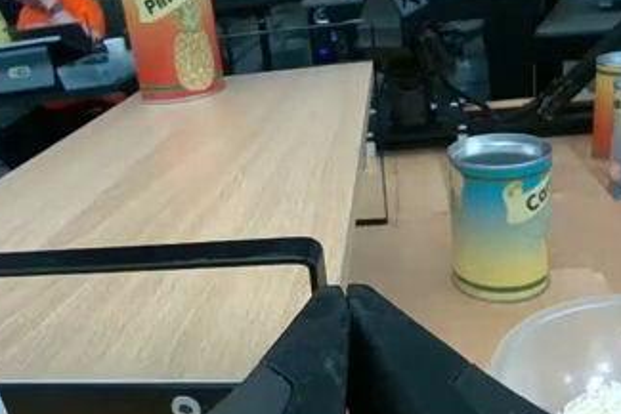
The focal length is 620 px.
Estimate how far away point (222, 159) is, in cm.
31.7
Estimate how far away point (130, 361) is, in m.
0.159
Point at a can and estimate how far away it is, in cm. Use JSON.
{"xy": [499, 159], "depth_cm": 40.1}
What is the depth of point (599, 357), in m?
0.316
